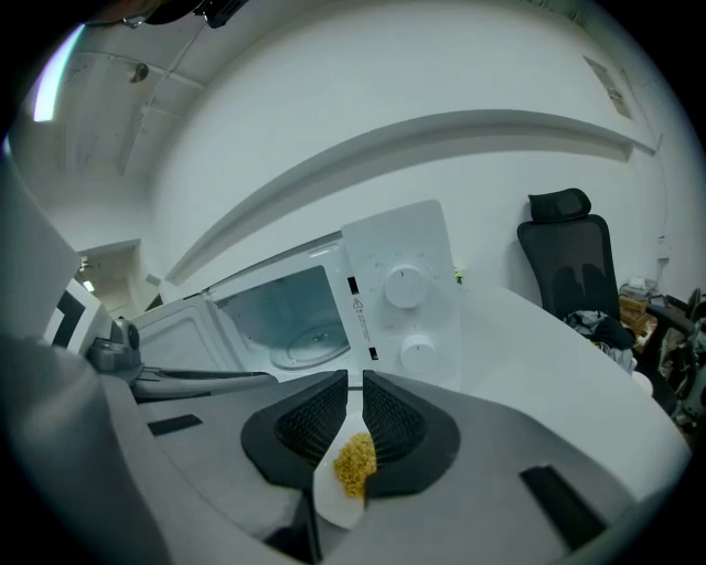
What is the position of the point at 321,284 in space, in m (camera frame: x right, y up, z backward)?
(-0.098, 0.006, -0.503)

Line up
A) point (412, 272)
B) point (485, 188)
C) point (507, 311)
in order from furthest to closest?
point (485, 188)
point (507, 311)
point (412, 272)

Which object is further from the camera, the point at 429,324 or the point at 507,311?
the point at 507,311

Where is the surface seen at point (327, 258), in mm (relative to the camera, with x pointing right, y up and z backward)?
(-32, 33, -199)

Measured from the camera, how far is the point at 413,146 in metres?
0.653

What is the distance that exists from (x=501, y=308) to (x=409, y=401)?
0.434m

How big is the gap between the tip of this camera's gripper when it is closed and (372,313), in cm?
7.2

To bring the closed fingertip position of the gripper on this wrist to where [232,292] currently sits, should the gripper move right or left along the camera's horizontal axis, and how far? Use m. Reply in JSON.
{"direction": "left", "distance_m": 0.210}

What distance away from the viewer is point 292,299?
54.0cm

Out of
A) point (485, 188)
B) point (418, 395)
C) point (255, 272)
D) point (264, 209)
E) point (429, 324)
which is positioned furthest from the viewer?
point (264, 209)

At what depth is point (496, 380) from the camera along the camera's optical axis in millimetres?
180

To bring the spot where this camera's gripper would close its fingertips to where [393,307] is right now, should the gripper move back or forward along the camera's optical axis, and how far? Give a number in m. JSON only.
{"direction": "forward", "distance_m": 0.054}

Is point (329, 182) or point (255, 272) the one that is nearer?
point (255, 272)

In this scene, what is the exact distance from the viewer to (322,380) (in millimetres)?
92

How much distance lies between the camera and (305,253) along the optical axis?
20.4 cm

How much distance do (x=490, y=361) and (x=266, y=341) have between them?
1.655 feet

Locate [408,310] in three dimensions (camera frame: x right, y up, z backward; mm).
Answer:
(54, -24, -157)

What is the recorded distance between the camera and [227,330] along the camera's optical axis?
12.06 inches

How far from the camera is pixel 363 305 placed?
16.9 cm

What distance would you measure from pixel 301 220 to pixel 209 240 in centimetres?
91.0

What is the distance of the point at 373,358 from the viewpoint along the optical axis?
0.225 metres

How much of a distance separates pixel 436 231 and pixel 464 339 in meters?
0.271

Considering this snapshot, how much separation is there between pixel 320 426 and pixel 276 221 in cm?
110.6

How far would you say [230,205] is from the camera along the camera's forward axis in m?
0.841

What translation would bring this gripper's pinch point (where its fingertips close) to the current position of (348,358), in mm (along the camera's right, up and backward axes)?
(-3, -77, -181)

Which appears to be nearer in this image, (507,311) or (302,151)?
(507,311)

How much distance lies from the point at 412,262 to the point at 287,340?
410 mm
